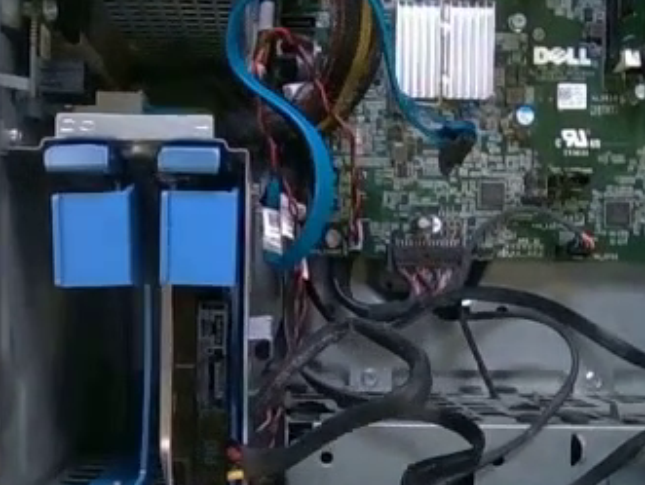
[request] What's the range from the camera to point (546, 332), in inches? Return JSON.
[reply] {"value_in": 14.7}
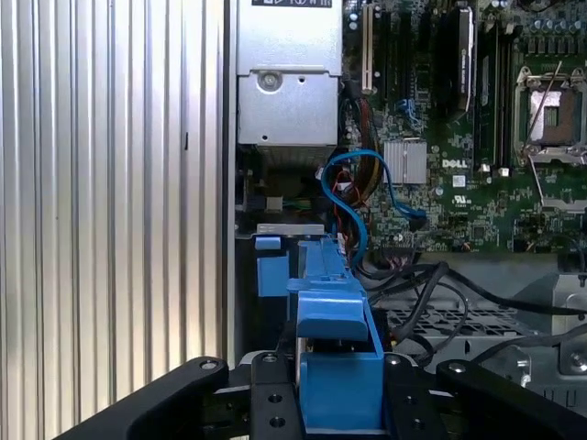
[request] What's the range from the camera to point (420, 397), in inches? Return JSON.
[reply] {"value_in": 3.8}
